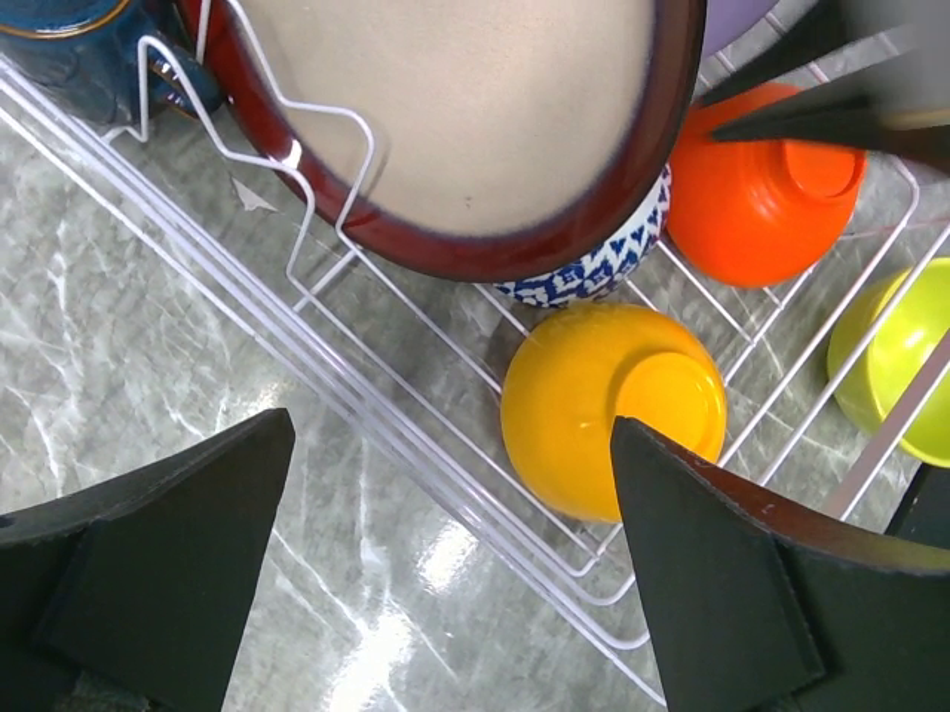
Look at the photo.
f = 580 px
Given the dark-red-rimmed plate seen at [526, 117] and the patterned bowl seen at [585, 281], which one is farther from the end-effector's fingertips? patterned bowl
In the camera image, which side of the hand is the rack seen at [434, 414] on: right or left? left
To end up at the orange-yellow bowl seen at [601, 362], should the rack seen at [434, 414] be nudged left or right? right
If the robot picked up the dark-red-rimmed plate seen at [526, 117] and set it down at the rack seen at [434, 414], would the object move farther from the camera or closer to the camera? farther
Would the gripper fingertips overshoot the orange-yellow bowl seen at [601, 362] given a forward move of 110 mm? Yes
